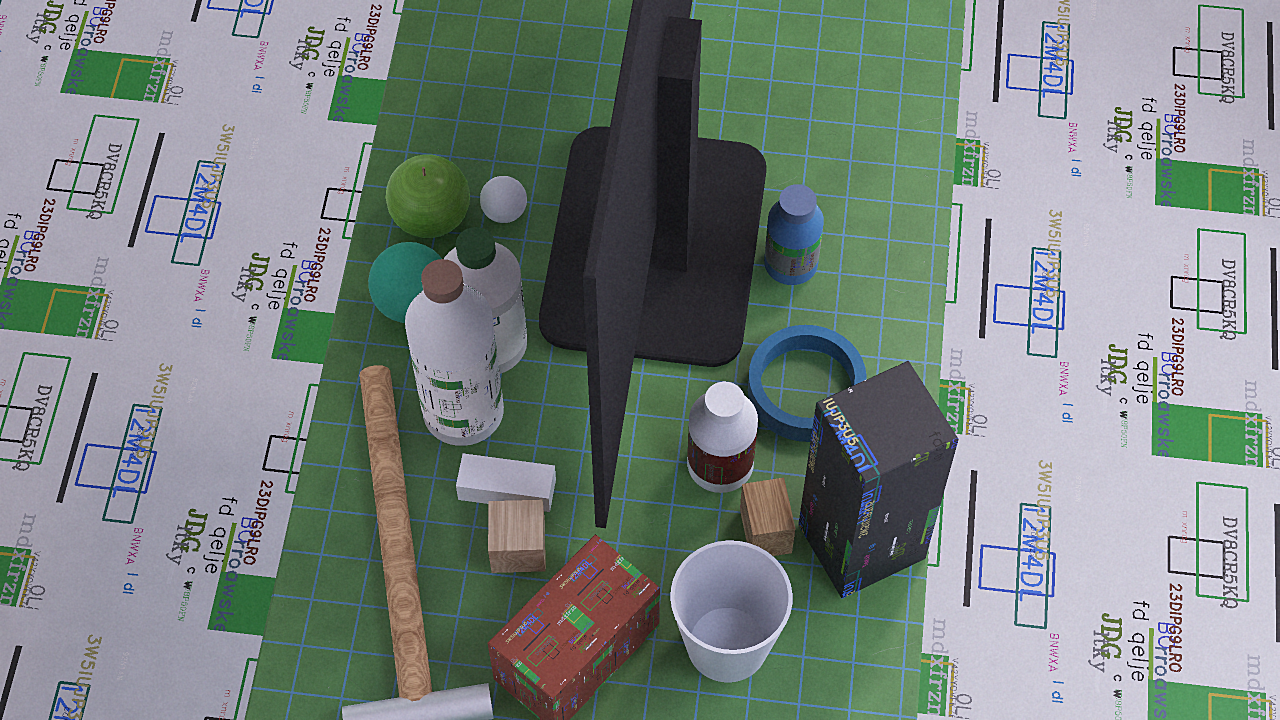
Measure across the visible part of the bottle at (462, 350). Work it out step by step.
Actual size ≈ 6.4 cm
Edges: (411, 358), (495, 346)
Apparent size = √((495 − 411)² + (358 − 346)²) = 85 px
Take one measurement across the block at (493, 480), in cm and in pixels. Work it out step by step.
Actual size ≈ 7.6 cm
Edges: (458, 476), (553, 489)
Apparent size = √((553 − 458)² + (489 − 476)²) = 96 px
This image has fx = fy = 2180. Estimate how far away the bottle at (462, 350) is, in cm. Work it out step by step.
Distance = focal length × actual size ÷ apparent size = 2180 × 6.4 ÷ 85 = 164.1 cm
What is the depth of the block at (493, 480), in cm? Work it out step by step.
Distance = focal length × actual size ÷ apparent size = 2180 × 7.6 ÷ 96 = 172.6 cm
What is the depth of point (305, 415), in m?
2.741
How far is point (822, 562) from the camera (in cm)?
169.9
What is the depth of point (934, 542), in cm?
265.5
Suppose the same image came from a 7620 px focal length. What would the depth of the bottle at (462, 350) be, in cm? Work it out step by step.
Distance = focal length × actual size ÷ apparent size = 7620 × 6.4 ÷ 85 = 573.7 cm
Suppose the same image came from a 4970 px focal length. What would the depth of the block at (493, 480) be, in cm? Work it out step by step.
Distance = focal length × actual size ÷ apparent size = 4970 × 7.6 ÷ 96 = 393.5 cm
